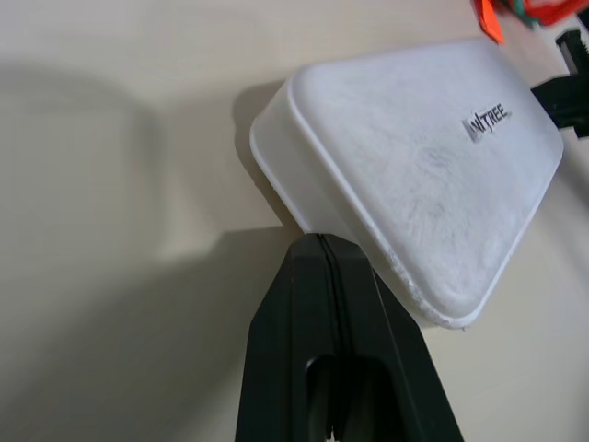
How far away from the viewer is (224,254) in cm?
9.7

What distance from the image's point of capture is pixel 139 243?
8.6 cm

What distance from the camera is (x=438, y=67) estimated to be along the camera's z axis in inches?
5.26

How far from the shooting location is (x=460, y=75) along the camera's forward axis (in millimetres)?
141

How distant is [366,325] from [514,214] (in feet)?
0.290

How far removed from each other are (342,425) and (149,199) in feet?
0.220

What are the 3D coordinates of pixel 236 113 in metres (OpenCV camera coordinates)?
(-0.018, -0.034, 0.115)

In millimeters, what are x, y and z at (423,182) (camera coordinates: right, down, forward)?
(36, -11, 100)

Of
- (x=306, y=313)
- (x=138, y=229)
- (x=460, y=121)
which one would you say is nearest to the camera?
(x=306, y=313)

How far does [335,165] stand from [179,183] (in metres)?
0.042

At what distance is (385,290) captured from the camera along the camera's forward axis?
6.9 centimetres

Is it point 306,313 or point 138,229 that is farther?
point 138,229

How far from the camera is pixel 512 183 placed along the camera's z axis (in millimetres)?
129

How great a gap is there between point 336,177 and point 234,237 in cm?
3.3

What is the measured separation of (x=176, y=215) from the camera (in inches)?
3.67

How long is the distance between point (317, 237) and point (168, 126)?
52 millimetres

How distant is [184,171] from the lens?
9.8cm

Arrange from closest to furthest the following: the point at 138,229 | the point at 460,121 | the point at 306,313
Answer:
the point at 306,313, the point at 138,229, the point at 460,121

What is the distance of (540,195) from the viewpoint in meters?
0.141

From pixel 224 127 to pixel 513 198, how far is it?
0.332 feet

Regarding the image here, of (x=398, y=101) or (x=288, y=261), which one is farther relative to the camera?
(x=398, y=101)

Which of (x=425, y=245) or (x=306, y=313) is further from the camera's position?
(x=425, y=245)

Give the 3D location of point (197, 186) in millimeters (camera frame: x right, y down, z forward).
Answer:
(-26, -10, 99)
